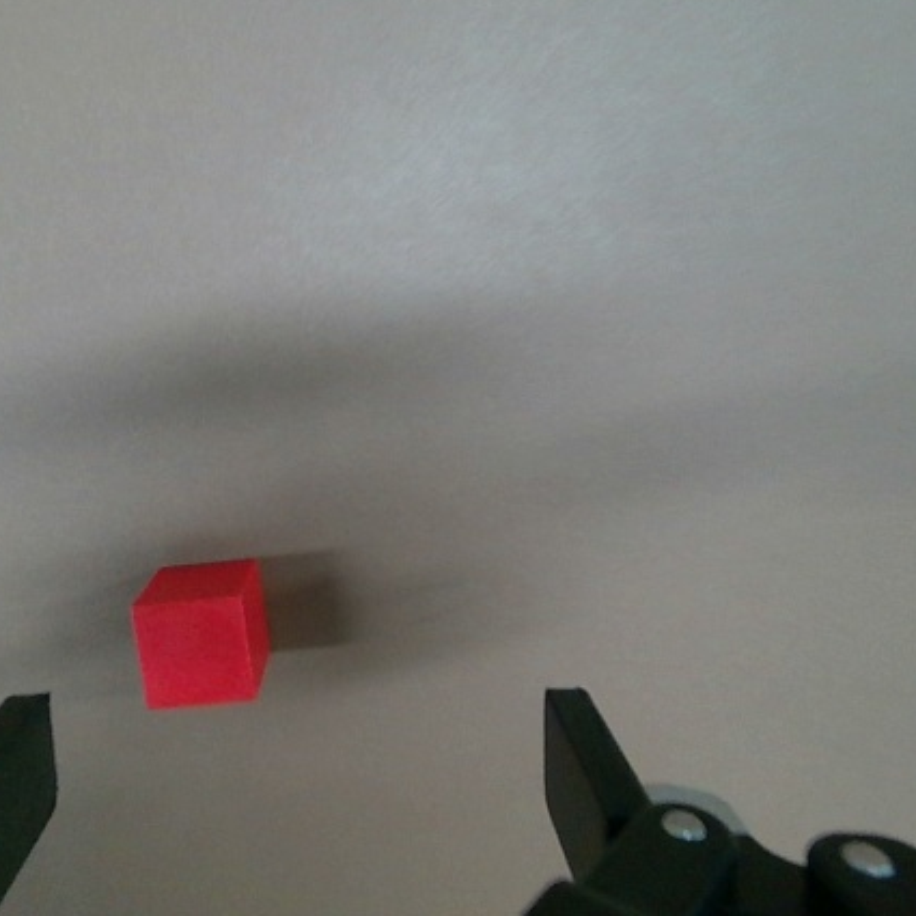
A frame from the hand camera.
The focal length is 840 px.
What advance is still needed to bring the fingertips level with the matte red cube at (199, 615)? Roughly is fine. about 8 cm
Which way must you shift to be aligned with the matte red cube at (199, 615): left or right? left
